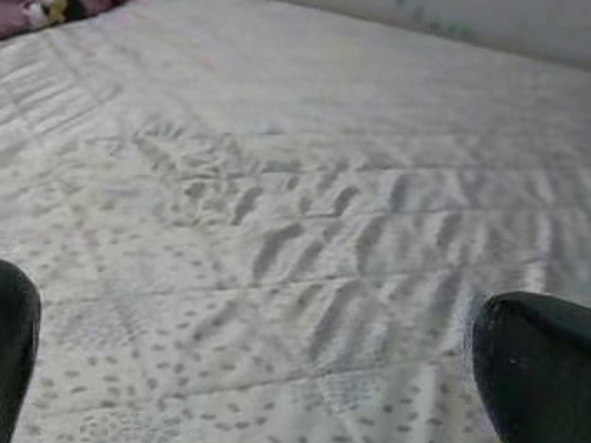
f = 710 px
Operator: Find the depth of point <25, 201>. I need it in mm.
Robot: 572 millimetres
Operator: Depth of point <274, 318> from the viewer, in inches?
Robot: 19.2 inches
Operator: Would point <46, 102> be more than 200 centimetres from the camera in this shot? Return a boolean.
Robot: false
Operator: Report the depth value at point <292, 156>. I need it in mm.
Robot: 754 millimetres
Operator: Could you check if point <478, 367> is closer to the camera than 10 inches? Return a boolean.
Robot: true
